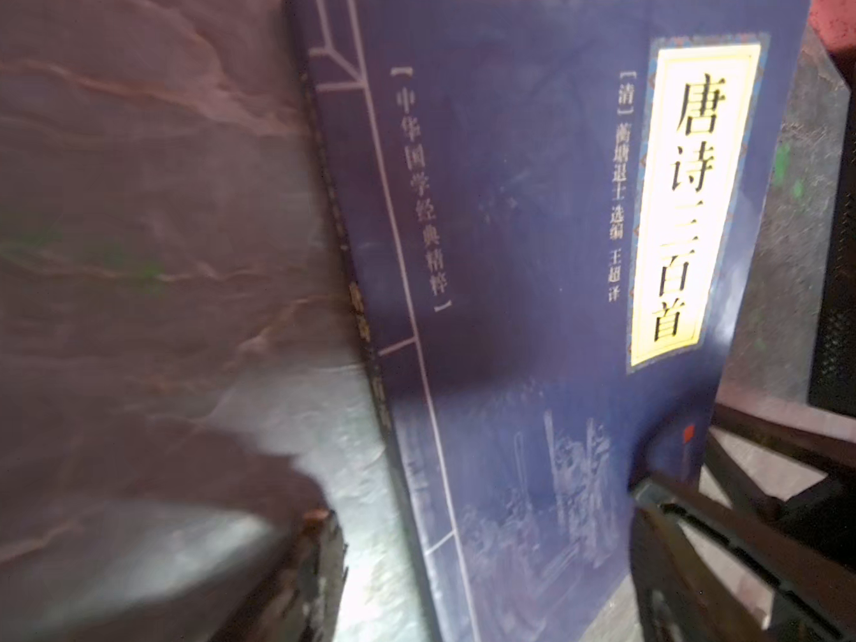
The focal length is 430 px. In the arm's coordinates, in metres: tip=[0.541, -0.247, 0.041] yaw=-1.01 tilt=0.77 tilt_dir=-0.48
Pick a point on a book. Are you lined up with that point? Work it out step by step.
Book: at (544, 136)
Going straight down, the gripper lands at: (440, 492)
Gap right in the image ≈ 0.026 m
Gap up in the image ≈ 0.084 m
Image right, in the arm's axes = (cos(yaw), sin(yaw)) = (cos(-1.01), sin(-1.01)) = (0.532, -0.847)
Image up, in the arm's axes = (-sin(yaw), cos(yaw)) = (0.847, 0.532)
Move = gap right * image right + gap up * image up = 0.026 * (0.532, -0.847) + 0.084 * (0.847, 0.532) = (0.085, 0.023) m
New position = tip + move = (0.541, -0.247) + (0.085, 0.023) = (0.626, -0.224) m
Length of the move = sqrt(0.085^2 + 0.023^2) = 0.088 m
Lined up (within 0.02 m)? 0.088 >= 0.02, so no
